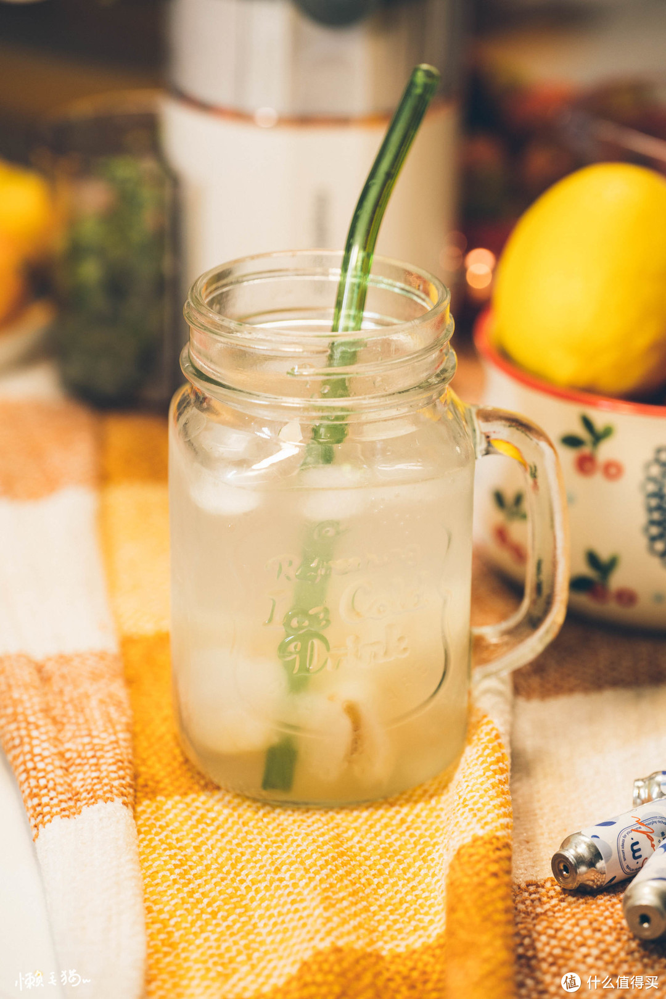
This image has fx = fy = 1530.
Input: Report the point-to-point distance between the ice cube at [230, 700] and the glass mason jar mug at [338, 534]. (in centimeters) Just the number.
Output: 5.3
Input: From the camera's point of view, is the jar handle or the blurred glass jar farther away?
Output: blurred glass jar
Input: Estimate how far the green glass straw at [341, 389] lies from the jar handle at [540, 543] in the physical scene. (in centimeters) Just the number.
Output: 8.0
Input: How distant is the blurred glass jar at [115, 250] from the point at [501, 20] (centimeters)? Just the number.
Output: 26.3
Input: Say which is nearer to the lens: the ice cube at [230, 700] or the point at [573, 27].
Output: ice cube at [230, 700]
